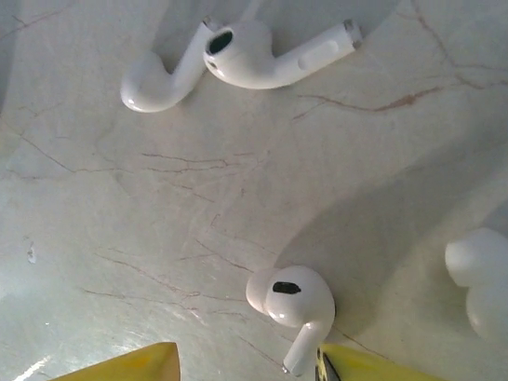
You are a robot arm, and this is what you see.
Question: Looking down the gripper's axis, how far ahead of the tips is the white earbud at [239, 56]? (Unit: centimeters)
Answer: 1.7 cm

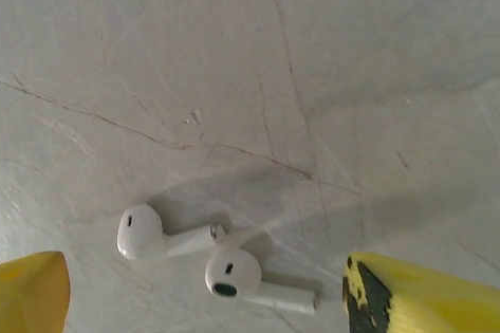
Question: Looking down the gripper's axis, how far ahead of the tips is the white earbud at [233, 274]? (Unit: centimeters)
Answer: 1.5 cm

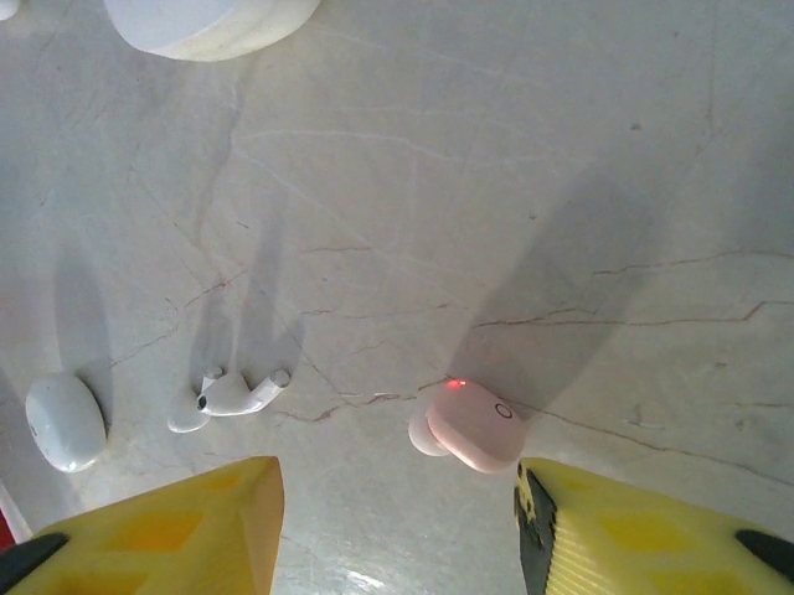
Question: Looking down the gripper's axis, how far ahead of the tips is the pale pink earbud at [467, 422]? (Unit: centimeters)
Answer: 1.4 cm

